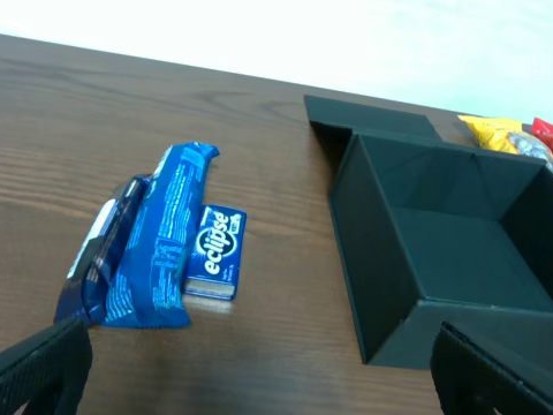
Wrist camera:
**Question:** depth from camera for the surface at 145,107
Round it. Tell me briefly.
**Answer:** In camera coordinates, the surface at 145,107 has a depth of 46 cm.

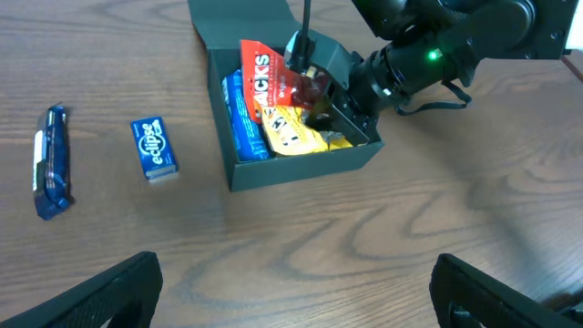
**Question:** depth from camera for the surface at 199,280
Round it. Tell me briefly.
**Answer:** In camera coordinates, the surface at 199,280 has a depth of 33 cm.

